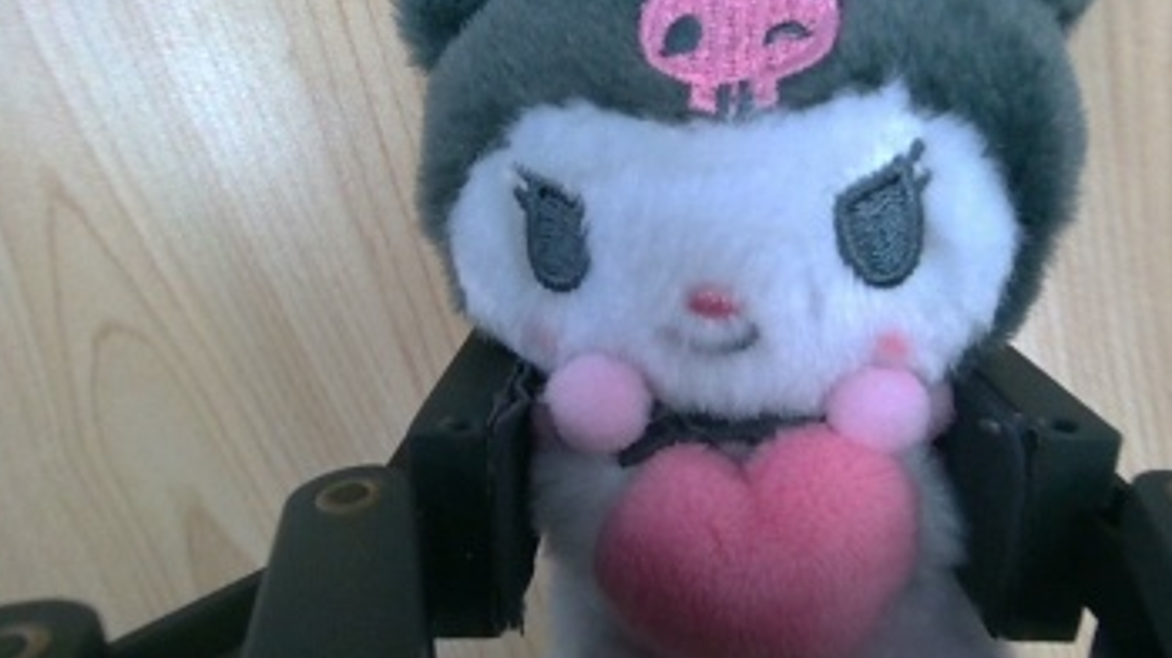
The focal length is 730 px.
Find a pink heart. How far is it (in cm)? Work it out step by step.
Position in the image: (757, 548)
Edges: (634, 489), (882, 607)
Size in the image = √((882 − 634)² + (607 − 489)²) = 275 px
Real size ≈ 2.5 cm
Distance from the camera = focal length × real size / size in the image = 730 × 2.5 / 275 = 6.6 cm
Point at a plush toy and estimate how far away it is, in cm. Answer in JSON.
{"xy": [747, 176], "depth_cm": 6.5}
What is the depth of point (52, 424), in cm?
15.3
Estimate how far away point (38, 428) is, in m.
0.154
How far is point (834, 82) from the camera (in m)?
0.064
